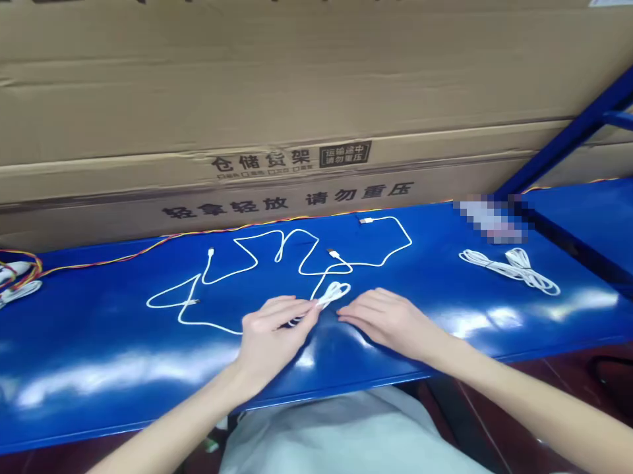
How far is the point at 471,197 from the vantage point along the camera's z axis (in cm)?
52.0

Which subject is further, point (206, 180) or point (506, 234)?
point (506, 234)

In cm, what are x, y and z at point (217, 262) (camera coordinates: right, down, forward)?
(-19.5, 6.6, 40.8)

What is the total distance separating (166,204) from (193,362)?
1.117ft

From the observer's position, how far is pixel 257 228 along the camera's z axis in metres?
0.469

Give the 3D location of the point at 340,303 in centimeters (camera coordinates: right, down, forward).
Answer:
(4.1, 15.5, 37.0)

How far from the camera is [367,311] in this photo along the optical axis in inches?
10.79

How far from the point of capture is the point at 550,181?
522 millimetres

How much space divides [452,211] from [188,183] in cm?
55.9

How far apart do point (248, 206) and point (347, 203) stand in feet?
0.693

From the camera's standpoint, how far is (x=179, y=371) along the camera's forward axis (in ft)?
0.948

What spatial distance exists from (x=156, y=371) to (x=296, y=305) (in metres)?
0.234

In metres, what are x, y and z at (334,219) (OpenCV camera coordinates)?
(0.042, -0.053, 0.484)

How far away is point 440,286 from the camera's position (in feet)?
1.316

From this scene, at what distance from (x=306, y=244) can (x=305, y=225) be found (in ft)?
0.243

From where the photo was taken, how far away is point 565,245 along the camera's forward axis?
1.370 ft

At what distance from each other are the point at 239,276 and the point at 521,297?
535 millimetres

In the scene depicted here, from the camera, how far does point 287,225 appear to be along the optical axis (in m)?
0.476

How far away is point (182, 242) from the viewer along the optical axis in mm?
447
